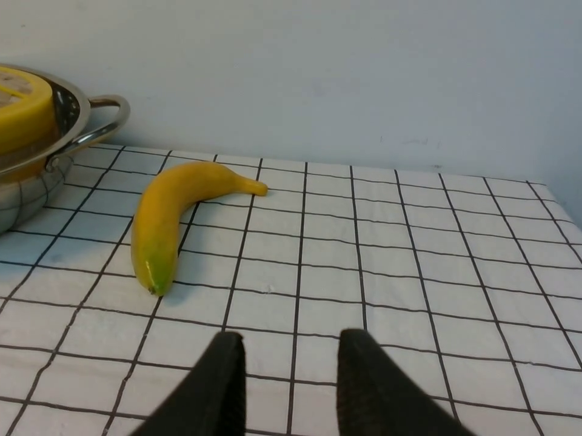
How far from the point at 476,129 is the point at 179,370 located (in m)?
0.407

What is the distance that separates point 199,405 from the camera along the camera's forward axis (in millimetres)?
83

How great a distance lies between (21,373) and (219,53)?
0.351 meters

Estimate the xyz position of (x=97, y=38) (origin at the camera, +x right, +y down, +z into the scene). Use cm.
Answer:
(-19.0, -17.6, 53.9)

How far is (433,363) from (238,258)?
0.167 meters

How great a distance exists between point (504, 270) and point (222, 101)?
31.6 cm

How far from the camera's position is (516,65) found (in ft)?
1.788

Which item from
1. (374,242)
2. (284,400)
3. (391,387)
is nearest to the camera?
(391,387)

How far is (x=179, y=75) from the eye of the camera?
55.7 centimetres

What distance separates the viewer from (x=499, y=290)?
43.4cm

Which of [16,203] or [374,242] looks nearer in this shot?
[16,203]

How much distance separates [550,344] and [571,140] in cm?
28.8

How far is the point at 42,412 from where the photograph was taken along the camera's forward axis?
296mm

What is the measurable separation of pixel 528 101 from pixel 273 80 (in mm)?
258

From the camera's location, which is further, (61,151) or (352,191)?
(352,191)

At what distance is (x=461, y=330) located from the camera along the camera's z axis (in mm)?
387

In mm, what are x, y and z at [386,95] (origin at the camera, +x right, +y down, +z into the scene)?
(97, -124, 565)

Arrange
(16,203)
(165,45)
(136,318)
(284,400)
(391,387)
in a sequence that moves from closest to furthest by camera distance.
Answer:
(391,387), (284,400), (136,318), (16,203), (165,45)

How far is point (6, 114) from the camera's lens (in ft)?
1.283

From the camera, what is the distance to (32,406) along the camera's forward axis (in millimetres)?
298

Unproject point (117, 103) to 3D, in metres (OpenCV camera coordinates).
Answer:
(-0.156, -0.103, 0.494)

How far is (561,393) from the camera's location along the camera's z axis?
0.346m
